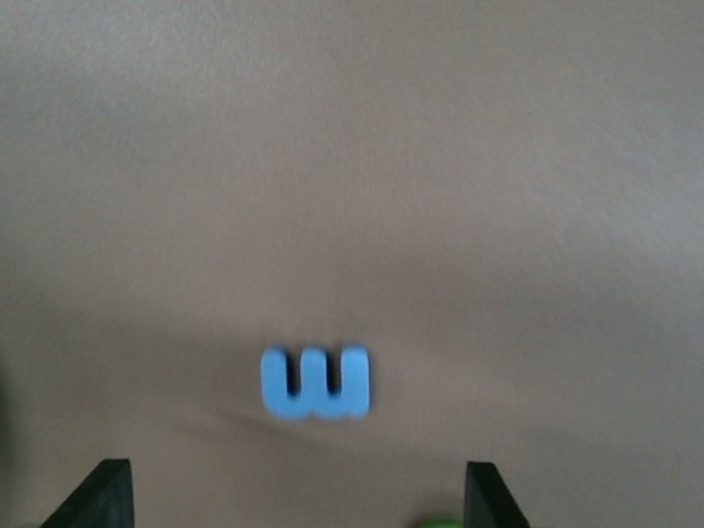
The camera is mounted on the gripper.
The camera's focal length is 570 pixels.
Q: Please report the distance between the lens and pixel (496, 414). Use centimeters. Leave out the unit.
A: 20
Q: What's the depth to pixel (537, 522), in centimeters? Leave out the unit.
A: 21
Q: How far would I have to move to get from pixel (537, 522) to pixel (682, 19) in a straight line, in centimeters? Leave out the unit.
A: 18
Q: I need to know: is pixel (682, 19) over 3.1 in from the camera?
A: Yes
